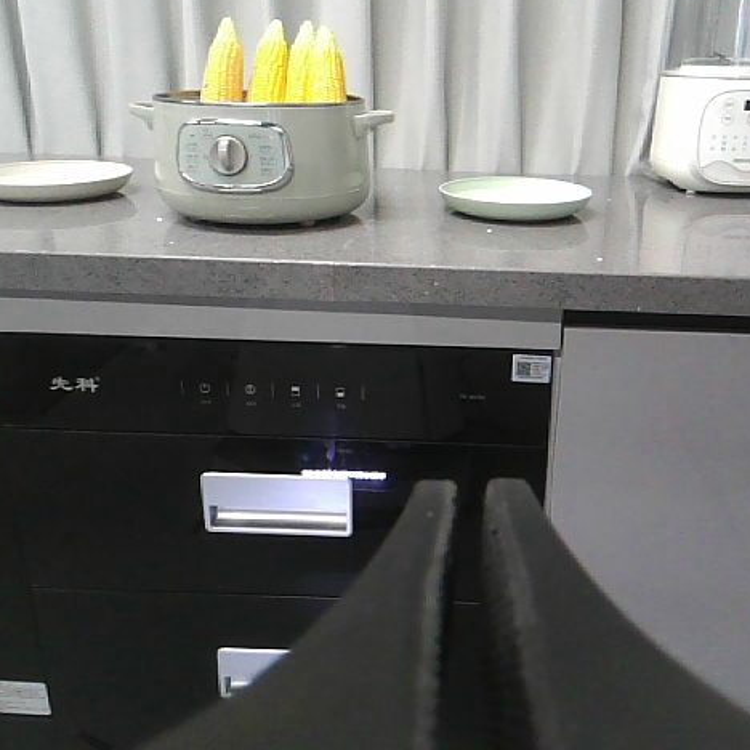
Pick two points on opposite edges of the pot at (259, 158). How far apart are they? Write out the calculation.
Actual span ≈ 23.3 cm
Opposite edges: (154, 155), (369, 162)
Apparent span = √((369 - 154)² + (162 - 155)²) = 215 px
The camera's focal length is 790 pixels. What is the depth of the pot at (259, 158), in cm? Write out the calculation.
Depth = focal length × actual span / apparent span = 790 × 23.3 / 215 = 85.6 cm
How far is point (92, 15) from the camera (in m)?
1.324
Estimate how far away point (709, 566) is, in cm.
89.2
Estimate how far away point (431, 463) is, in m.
0.861
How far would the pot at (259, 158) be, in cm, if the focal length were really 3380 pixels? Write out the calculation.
Depth = focal length × actual span / apparent span = 3380 × 23.3 / 215 = 366.3 cm
